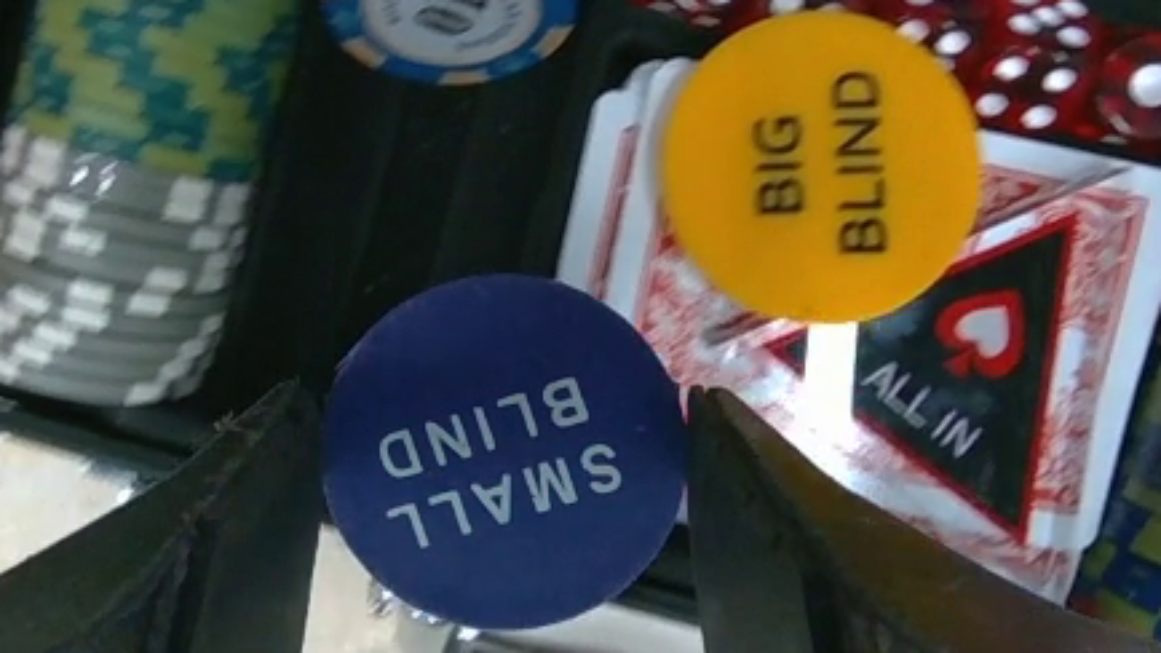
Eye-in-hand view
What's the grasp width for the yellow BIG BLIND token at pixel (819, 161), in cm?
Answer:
It's about 4.8 cm across.
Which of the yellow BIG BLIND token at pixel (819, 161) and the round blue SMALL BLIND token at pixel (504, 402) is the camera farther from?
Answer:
I'd go with the yellow BIG BLIND token.
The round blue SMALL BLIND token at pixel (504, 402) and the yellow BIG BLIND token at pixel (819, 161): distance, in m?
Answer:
0.065 m or so.
